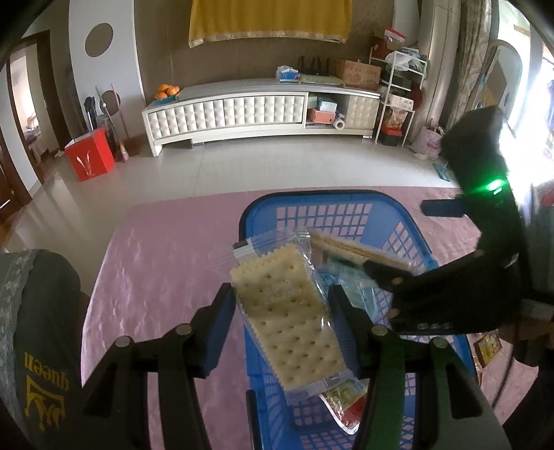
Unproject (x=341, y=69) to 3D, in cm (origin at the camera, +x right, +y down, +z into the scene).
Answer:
(44.9, -111.4, 119.8)

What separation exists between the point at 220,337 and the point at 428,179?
1.685 metres

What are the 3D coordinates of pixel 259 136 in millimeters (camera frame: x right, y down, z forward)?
(-127, -652, 1495)

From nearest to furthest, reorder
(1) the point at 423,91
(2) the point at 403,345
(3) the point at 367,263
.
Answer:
(2) the point at 403,345, (3) the point at 367,263, (1) the point at 423,91

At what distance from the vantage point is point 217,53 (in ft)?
3.851

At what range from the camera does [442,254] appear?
12.43 inches

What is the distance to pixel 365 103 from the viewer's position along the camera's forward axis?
4.352ft

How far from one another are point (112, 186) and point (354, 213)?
61.08 inches

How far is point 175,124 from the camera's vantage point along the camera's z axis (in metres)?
1.231

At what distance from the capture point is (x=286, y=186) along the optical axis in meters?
1.134

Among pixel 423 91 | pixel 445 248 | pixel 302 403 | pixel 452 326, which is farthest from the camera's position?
pixel 423 91

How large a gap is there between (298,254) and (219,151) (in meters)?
1.400

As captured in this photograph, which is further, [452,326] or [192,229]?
[192,229]

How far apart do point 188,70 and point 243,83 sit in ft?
1.605

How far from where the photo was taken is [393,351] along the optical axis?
5.8 cm

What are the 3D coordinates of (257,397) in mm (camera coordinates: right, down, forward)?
(-12, 102, 98)

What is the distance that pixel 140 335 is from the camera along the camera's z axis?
22.0cm

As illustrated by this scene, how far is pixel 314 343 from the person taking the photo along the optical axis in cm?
10.6

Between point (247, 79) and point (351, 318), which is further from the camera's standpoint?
point (247, 79)

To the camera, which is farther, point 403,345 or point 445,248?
point 445,248

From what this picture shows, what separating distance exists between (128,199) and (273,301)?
1322mm

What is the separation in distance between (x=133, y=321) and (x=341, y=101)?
5.515 feet

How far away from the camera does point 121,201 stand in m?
1.061
